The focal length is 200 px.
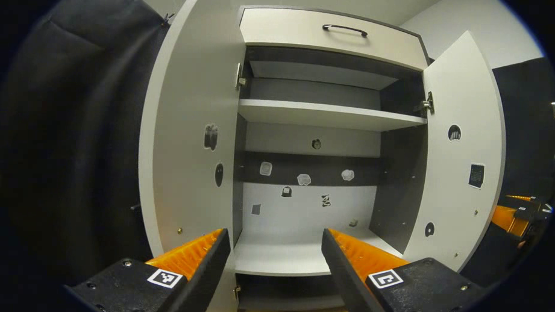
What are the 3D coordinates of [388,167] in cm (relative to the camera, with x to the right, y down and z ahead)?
(36.9, 4.6, 56.6)

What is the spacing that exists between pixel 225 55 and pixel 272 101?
166 mm

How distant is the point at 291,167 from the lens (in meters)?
0.633

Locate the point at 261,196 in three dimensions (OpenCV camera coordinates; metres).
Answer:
(-0.053, 0.155, 0.639)

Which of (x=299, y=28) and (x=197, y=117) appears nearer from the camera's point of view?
(x=197, y=117)

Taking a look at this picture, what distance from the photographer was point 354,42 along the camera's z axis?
34.0 cm

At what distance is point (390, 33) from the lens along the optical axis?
336 millimetres

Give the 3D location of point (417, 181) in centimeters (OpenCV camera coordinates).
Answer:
(36.4, 8.1, 40.3)

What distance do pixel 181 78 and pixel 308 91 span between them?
1.782 feet

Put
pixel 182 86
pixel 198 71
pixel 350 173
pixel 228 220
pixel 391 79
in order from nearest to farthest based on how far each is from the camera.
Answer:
1. pixel 182 86
2. pixel 198 71
3. pixel 228 220
4. pixel 391 79
5. pixel 350 173

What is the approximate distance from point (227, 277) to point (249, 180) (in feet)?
1.251

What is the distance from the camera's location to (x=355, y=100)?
608mm

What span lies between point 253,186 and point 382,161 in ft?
1.514

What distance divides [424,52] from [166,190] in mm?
632

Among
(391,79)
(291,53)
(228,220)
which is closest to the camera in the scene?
(228,220)

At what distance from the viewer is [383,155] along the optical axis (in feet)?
1.977

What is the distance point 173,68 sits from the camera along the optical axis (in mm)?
122

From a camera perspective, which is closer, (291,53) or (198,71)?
(198,71)

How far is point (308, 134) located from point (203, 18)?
527mm

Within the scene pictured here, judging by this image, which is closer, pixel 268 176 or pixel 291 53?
pixel 291 53

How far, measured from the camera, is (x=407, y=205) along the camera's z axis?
0.436 meters

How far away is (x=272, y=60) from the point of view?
43.2cm

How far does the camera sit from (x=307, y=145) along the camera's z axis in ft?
2.065
